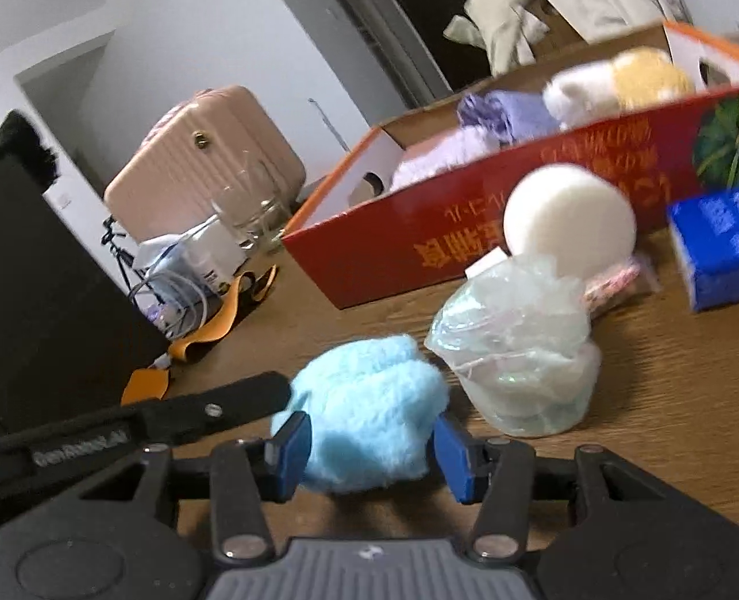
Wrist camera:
Find the real distance, not the image one, between the spot at [84, 200] and the spot at [392, 440]. Say it as you would aloud.
two hundred ninety-seven centimetres

What depth would a depth sensor at the camera report for the spot at [61, 53]? Say it as you would aloud.
two hundred twenty centimetres

Compared with the spot at [430, 399], is the spot at [482, 104] closer to the camera?
no

